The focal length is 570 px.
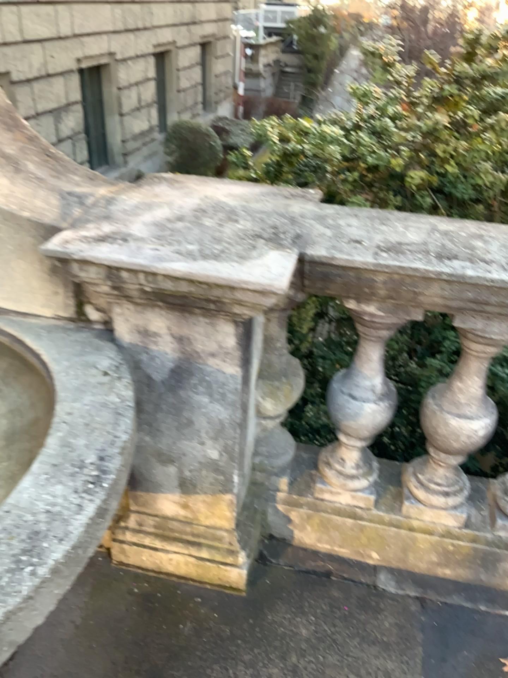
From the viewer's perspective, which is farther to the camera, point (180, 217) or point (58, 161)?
point (58, 161)

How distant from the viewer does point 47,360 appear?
1346mm

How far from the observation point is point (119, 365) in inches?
50.6

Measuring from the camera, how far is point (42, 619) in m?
1.46

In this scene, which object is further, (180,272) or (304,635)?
(304,635)

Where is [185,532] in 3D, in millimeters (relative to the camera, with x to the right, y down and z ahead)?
(-200, 593, 1673)

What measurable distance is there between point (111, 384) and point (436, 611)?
1.21m

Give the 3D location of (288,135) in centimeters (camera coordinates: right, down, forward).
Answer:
(15, -82, 238)

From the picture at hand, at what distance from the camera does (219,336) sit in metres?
1.33

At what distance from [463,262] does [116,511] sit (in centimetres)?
121

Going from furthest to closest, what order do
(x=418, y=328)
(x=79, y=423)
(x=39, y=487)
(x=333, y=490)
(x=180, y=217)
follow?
1. (x=418, y=328)
2. (x=333, y=490)
3. (x=180, y=217)
4. (x=79, y=423)
5. (x=39, y=487)

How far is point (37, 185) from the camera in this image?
1431 mm

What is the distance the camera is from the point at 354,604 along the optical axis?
169 centimetres

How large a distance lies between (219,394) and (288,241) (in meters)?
0.43

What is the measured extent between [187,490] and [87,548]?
697 millimetres

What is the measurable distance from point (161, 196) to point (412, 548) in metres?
1.29

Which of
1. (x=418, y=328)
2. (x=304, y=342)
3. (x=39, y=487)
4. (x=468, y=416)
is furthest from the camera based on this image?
(x=418, y=328)

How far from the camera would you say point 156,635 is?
1.57m

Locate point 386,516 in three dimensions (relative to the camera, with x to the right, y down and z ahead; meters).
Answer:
(0.41, 0.57, 1.75)

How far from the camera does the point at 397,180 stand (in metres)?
2.22

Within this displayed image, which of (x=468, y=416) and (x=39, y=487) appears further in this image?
(x=468, y=416)

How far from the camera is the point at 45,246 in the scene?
126 cm

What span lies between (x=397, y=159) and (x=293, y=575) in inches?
57.3
